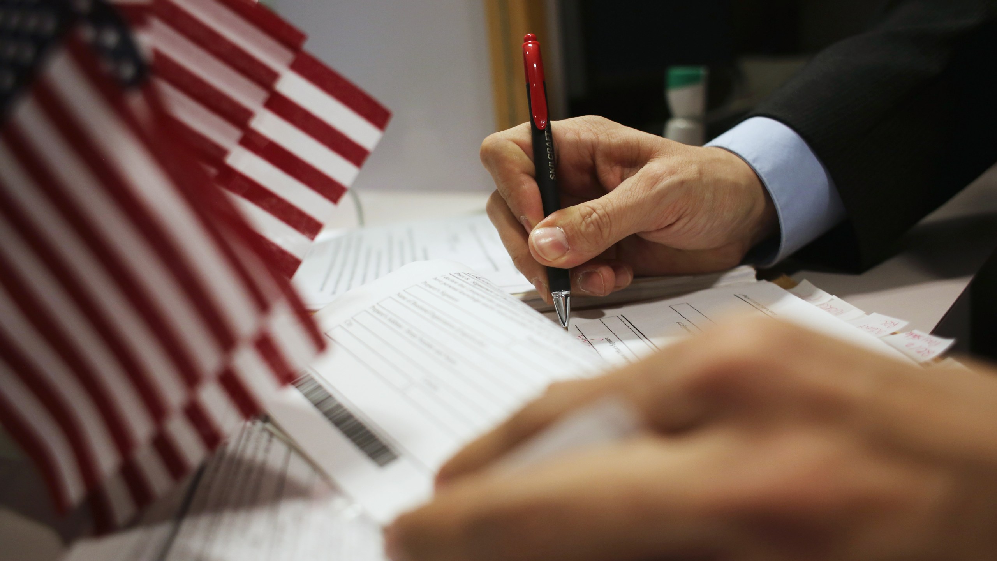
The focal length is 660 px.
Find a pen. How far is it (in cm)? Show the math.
Location: (545, 165)
Opposite edges: (529, 33), (564, 329)
Size in the image = sqrt((564 - 529)^2 + (329 - 33)^2) = 298 px
Real size ≈ 13.3 cm
Depth = focal length * real size / size in the image = 660 * 13.3 / 298 = 29.5 cm
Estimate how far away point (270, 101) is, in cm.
23.4
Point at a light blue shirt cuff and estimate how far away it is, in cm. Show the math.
Location: (787, 181)
Opposite edges: (751, 119), (819, 235)
Size in the image = sqrt((819 - 751)^2 + (235 - 119)^2) = 134 px
Real size ≈ 6.7 cm
Depth = focal length * real size / size in the image = 660 * 6.7 / 134 = 33.0 cm
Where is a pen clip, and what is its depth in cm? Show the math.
Location: (536, 80)
Opposite edges: (529, 33), (541, 130)
Size in the image = sqrt((541 - 529)^2 + (130 - 33)^2) = 98 px
Real size ≈ 4.3 cm
Depth = focal length * real size / size in the image = 660 * 4.3 / 98 = 29.0 cm
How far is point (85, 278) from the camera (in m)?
0.16
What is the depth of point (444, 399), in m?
0.19
